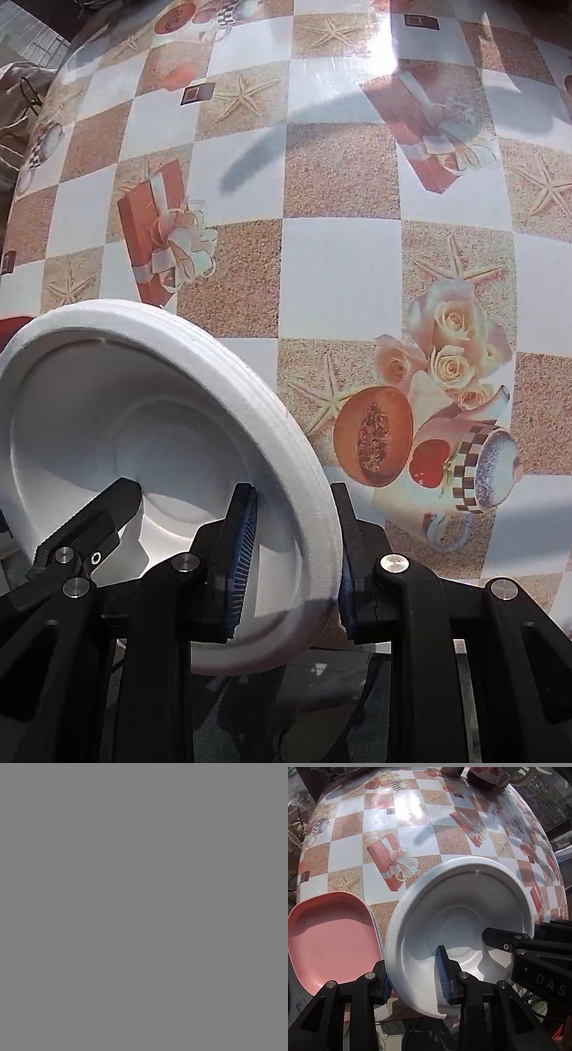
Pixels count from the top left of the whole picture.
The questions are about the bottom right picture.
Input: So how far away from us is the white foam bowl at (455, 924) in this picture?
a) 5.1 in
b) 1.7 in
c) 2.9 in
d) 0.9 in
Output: a) 5.1 in
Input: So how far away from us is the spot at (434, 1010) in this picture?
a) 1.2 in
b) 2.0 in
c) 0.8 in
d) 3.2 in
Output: d) 3.2 in
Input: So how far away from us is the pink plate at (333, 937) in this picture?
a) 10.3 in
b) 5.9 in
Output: b) 5.9 in
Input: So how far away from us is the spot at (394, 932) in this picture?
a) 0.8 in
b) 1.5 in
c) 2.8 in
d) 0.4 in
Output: c) 2.8 in
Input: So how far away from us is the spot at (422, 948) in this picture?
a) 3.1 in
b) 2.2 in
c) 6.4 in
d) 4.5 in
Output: d) 4.5 in
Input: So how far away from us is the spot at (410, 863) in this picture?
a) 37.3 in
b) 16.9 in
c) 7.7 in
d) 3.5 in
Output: c) 7.7 in
